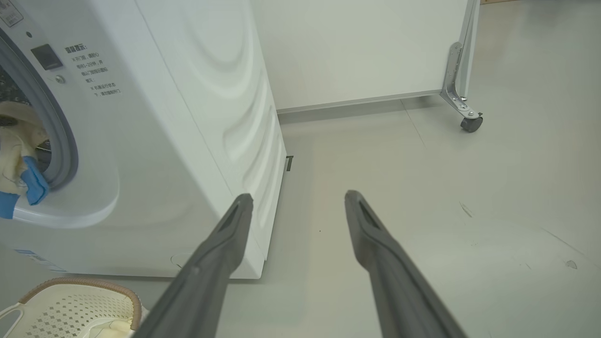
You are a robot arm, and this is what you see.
Quick check: how far is the surface at (475, 57) from the surface at (216, 266)?
1. 143 centimetres
2. 380 centimetres
3. 88 centimetres
4. 233 centimetres
1. 143 centimetres

Which has the larger distance to the camera, the surface at (475, 57) or the washing machine near (186, 118)?
1. the surface at (475, 57)
2. the washing machine near (186, 118)
1. the surface at (475, 57)

Estimate the distance between the camera and the surface at (414, 168).
1. 199 centimetres
2. 37 centimetres
3. 113 centimetres
4. 64 centimetres
4. 64 centimetres

I'm trying to figure out if the surface at (58, 98) or the caster near (470, 123) is closer to the camera. Which?
1. the caster near (470, 123)
2. the surface at (58, 98)
2. the surface at (58, 98)

So how much further back is the surface at (305, 114) than the surface at (81, 87), then?
1. 148 centimetres
2. 38 centimetres
3. 19 centimetres
4. 75 centimetres
4. 75 centimetres

Tell me whether the surface at (546, 284) is closer to the camera than the surface at (216, 266).
1. Yes
2. No
2. No

